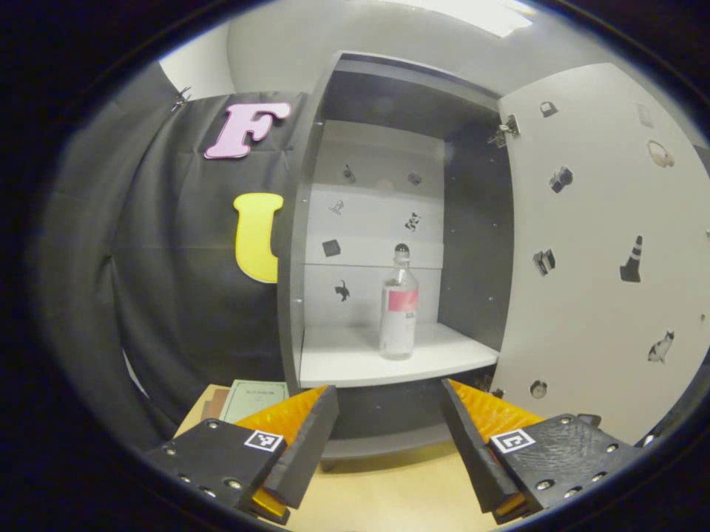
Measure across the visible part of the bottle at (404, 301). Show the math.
Actual size ≈ 5.8 cm
Edges: (381, 300), (417, 303)
Size in the image = √((417 − 381)² + (303 − 300)²) = 36 px
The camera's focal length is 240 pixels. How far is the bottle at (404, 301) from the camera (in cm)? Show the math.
Depth = focal length × actual size / size in the image = 240 × 5.8 / 36 = 38.7 cm
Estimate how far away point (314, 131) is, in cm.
27.3
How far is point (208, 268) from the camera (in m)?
0.574
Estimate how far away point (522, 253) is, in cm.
35.5
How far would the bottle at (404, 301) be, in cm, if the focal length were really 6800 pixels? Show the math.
Depth = focal length × actual size / size in the image = 6800 × 5.8 / 36 = 1095.6 cm
